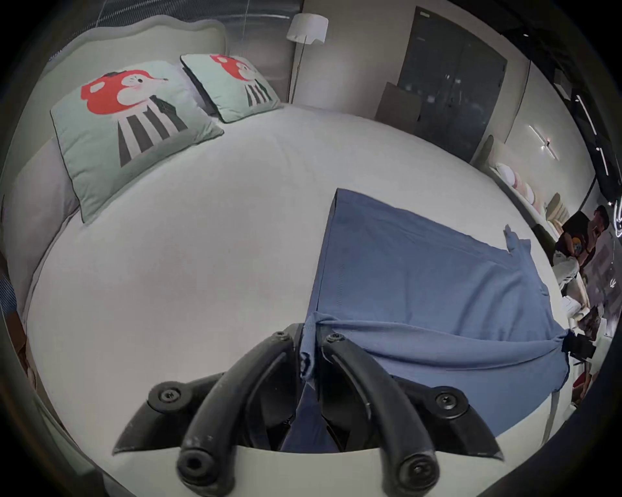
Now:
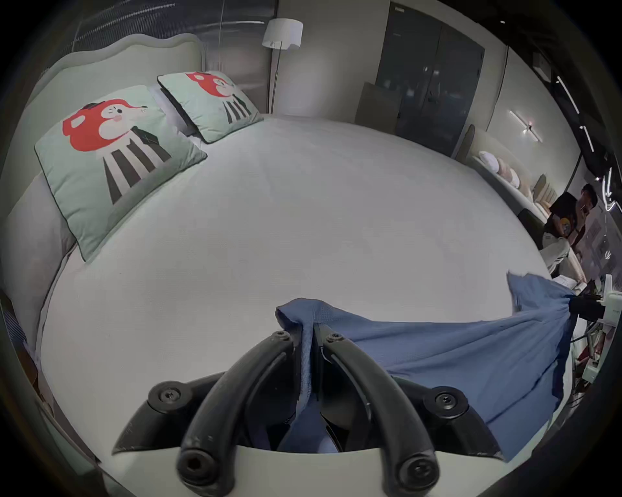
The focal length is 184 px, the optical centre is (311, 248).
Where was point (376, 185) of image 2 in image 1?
[398, 176]
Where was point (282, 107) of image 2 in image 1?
[303, 100]
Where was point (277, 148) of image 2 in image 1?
[296, 132]
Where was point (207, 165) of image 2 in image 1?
[223, 142]
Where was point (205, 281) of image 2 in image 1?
[206, 249]
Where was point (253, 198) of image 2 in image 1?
[269, 173]
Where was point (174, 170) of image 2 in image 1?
[189, 141]
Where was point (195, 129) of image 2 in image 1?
[214, 109]
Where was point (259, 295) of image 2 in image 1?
[266, 268]
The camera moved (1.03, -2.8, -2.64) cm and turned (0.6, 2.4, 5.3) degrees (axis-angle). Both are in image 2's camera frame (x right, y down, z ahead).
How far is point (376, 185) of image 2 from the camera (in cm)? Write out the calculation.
In image 1: (398, 176)
Lens distortion: too large to triangulate
Depth ≈ 40.5 cm
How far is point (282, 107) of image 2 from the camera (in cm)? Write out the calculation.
In image 1: (303, 100)
Lens distortion: too large to triangulate
Depth ≈ 195.2 cm
